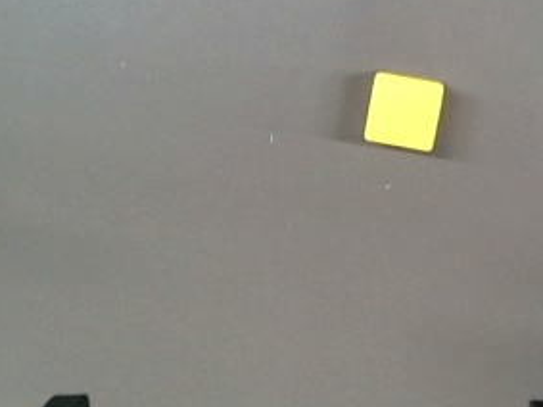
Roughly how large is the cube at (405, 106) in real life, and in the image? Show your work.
Real span ≈ 5.1 cm
Edges: (398, 146), (411, 76)
Span in pixels = √((411 − 398)² + (146 − 76)²) = 71 px
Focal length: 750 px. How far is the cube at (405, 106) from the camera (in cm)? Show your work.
Depth = focal length × real span ÷ span in pixels = 750 × 5.1 ÷ 71 = 53.9 cm
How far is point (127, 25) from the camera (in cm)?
58.0
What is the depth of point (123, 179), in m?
0.597
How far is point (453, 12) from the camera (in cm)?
56.5
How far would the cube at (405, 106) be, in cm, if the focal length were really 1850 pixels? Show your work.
Depth = focal length × real span ÷ span in pixels = 1850 × 5.1 ÷ 71 = 132.9 cm
